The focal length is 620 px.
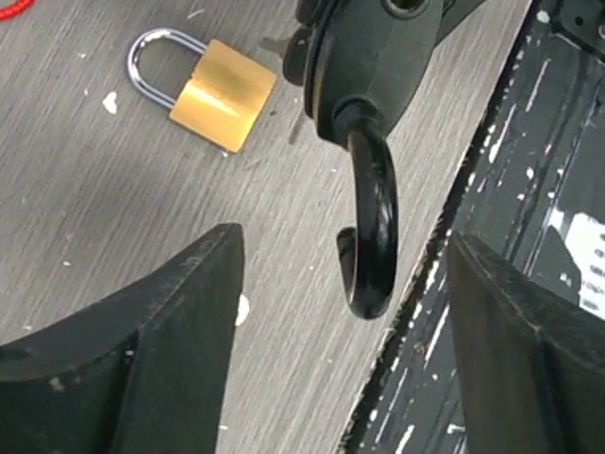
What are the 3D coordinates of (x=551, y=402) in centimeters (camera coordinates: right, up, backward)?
(2.5, -1.7, -6.1)

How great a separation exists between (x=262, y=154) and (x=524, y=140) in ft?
0.548

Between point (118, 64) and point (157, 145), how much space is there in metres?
0.046

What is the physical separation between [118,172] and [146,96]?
0.136 feet

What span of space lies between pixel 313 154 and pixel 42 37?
0.494ft

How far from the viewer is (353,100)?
0.528ft

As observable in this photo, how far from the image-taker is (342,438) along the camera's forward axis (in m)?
0.359

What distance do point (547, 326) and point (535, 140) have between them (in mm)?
325

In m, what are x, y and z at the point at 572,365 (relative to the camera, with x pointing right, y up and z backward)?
(0.030, -0.015, -0.068)

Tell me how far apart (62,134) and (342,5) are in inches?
8.03

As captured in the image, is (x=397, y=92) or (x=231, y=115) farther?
(x=231, y=115)

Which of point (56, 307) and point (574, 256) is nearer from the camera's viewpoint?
point (56, 307)

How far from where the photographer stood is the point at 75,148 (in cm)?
31.8

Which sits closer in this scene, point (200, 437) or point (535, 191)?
point (200, 437)

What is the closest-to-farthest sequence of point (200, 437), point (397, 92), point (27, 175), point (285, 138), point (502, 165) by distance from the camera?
point (200, 437) < point (397, 92) < point (27, 175) < point (285, 138) < point (502, 165)

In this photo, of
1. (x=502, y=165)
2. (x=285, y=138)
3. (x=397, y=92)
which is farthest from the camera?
(x=502, y=165)

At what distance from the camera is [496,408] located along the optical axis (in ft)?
0.274

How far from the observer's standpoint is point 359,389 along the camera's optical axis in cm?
36.0

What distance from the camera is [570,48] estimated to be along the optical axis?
15.18 inches

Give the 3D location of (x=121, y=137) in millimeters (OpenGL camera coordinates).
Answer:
(-92, 46, -322)

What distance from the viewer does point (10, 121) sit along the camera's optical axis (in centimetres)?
31.0

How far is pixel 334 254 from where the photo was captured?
0.352 meters

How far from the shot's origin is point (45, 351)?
0.077m
